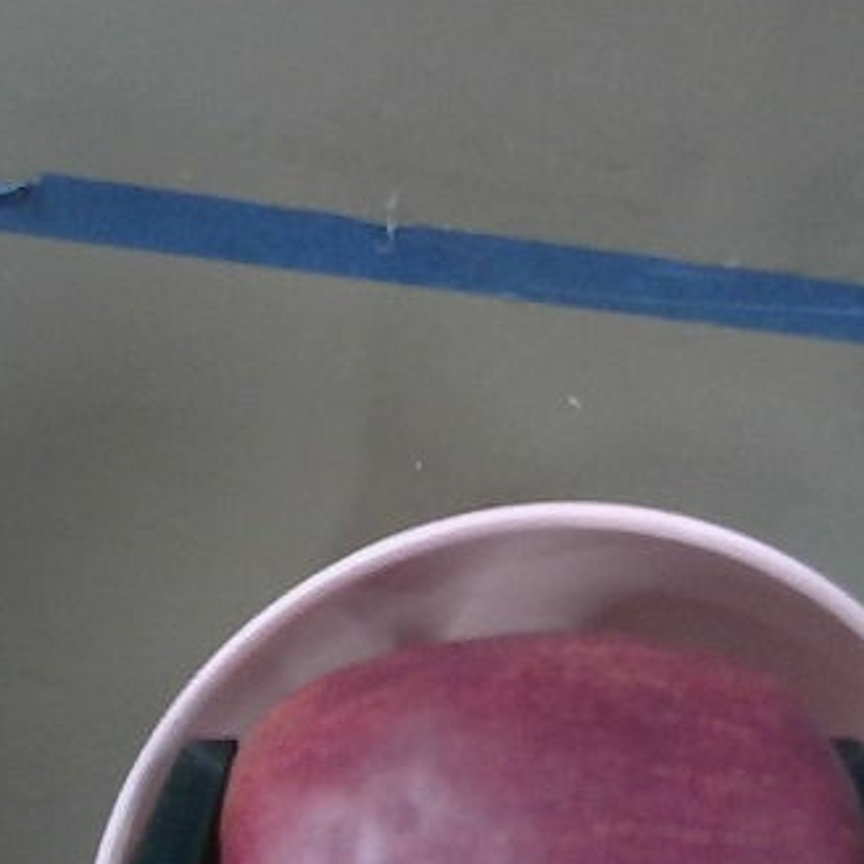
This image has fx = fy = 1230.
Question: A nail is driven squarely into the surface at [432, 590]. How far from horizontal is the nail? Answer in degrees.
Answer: 54 deg

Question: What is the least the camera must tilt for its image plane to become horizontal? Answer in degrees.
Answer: 7 deg

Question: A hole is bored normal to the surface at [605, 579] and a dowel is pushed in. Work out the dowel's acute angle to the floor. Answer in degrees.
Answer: 61 deg

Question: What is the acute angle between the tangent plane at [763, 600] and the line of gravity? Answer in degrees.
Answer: 55 deg

